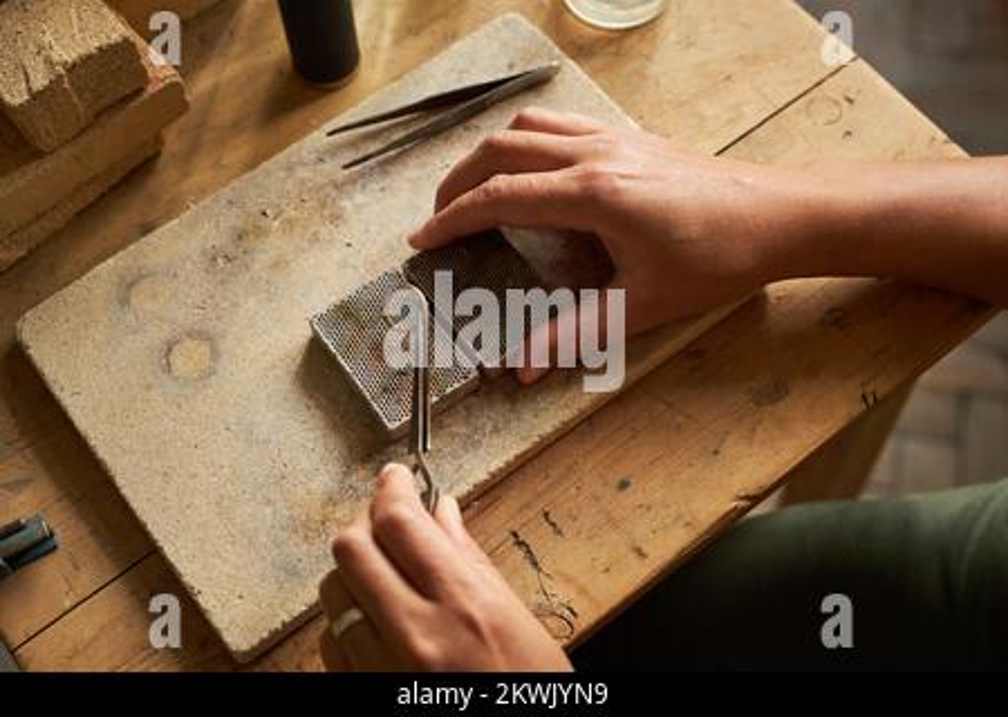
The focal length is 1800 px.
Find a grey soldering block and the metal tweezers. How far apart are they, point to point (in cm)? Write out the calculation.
Grey soldering block: pixel (372, 364), depth: about 100.6 cm
Metal tweezers: pixel (451, 117), depth: about 109.8 cm
Offset in the image plane: about 15.5 cm
Depth offset = 109.8 - 100.6 = 9.2 cm
Straight-line distance = sqrt(offset in the image plane^2 + depth offset^2) = sqrt(15.5^2 + 9.2^2) = 18.0 cm
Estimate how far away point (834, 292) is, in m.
1.057
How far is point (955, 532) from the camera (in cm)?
105.3
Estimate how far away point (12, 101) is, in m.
1.009
